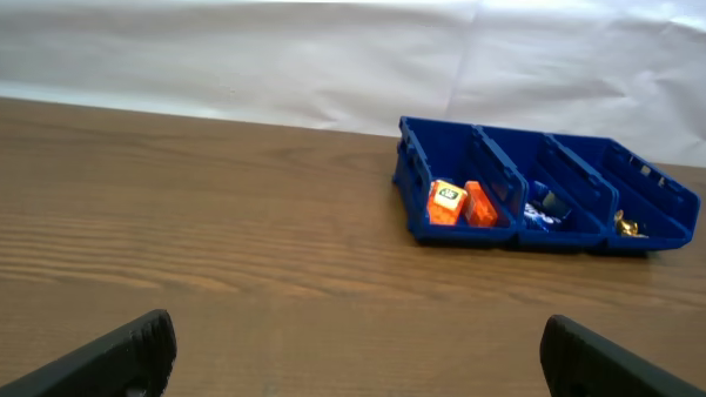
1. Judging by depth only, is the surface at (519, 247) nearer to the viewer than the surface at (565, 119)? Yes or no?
yes
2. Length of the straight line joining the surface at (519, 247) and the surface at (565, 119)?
around 12.7 in
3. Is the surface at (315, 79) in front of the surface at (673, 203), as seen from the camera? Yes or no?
no
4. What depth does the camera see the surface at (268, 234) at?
around 14.9 in
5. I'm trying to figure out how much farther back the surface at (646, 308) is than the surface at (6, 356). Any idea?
around 4.6 in
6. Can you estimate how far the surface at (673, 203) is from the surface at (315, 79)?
around 18.4 in
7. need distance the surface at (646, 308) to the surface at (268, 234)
around 14.5 in
